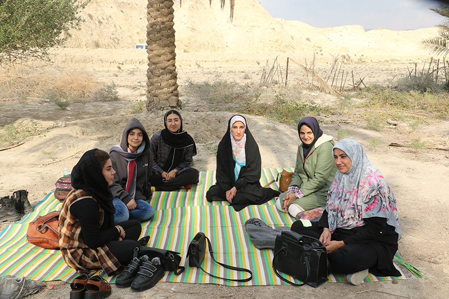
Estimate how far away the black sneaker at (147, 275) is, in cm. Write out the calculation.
Opposite edges: (156, 257), (143, 290)
Actual size across the view ≈ 26.7 cm
Size in the image = √((156 - 143)² + (290 - 257)²) = 35 px
Focal length ≈ 310 px
Depth = focal length · actual size / size in the image = 310 · 26.7 / 35 = 236.5 cm
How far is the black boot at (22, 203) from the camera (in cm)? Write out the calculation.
Opposite edges: (19, 190), (25, 214)
Actual size across the view ≈ 28.0 cm
Size in the image = √((25 - 19)² + (214 - 190)²) = 25 px
Depth = focal length · actual size / size in the image = 310 · 28.0 / 25 = 347.2 cm
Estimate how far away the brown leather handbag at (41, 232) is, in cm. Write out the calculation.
Opposite edges: (55, 210), (55, 249)
Actual size across the view ≈ 33.7 cm
Size in the image = 249 - 210 = 39 px
Depth = focal length · actual size / size in the image = 310 · 33.7 / 39 = 267.9 cm
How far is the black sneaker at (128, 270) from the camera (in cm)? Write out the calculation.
Opposite edges: (137, 252), (116, 285)
Actual size across the view ≈ 29.5 cm
Size in the image = √((137 - 116)² + (285 - 252)²) = 39 px
Depth = focal length · actual size / size in the image = 310 · 29.5 / 39 = 234.5 cm
